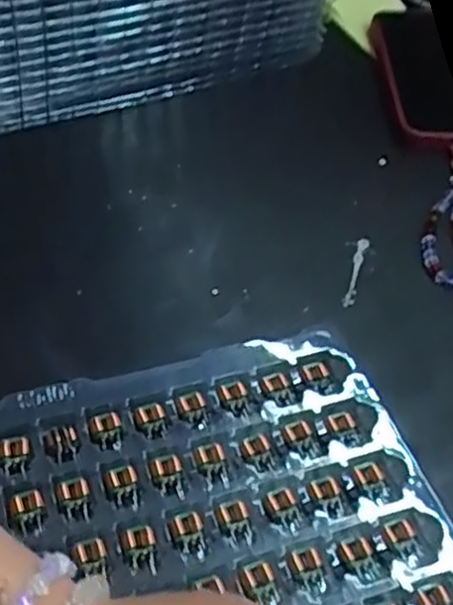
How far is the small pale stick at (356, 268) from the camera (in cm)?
43.6
